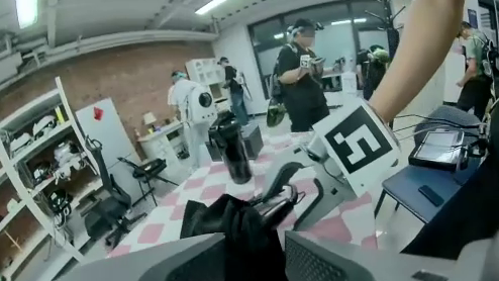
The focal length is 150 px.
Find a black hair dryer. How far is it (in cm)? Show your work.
Location: (225, 137)
Endpoints: (219, 151), (243, 145)
Apparent span = sqrt((243 - 219)^2 + (151 - 145)^2) = 25 px
Real span ≈ 6.8 cm
Depth = focal length * real span / apparent span = 150 * 6.8 / 25 = 40.8 cm
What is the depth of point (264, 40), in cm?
349.1
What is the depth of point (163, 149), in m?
2.346
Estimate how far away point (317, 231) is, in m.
0.267
